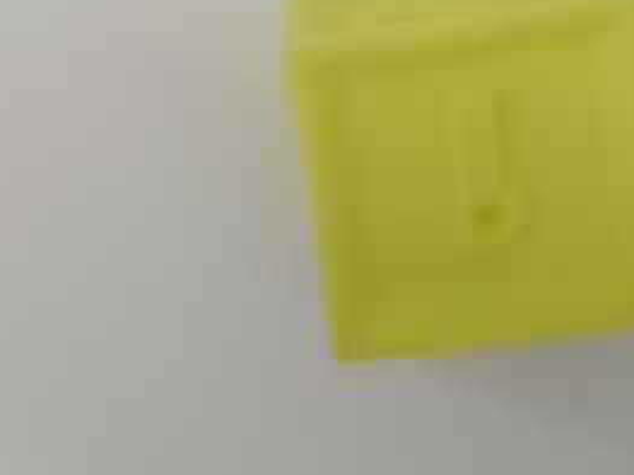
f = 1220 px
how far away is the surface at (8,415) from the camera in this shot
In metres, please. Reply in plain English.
Roughly 0.260 m from the viewpoint.
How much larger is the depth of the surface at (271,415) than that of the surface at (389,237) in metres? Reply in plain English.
0.067 m farther.
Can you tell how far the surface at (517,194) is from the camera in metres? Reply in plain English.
Looks like 0.194 m.
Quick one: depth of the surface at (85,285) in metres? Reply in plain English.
Approximately 0.250 m.
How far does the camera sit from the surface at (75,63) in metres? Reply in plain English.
It's roughly 0.233 m from the lens.
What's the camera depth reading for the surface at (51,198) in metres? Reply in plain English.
Approximately 0.243 m.
